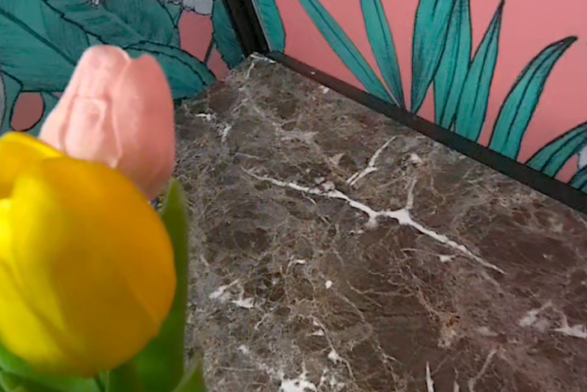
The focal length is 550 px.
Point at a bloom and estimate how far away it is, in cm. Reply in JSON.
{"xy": [109, 122], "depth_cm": 14.6}
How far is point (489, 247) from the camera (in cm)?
43.3
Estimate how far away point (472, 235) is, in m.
0.445
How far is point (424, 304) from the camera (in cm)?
41.4
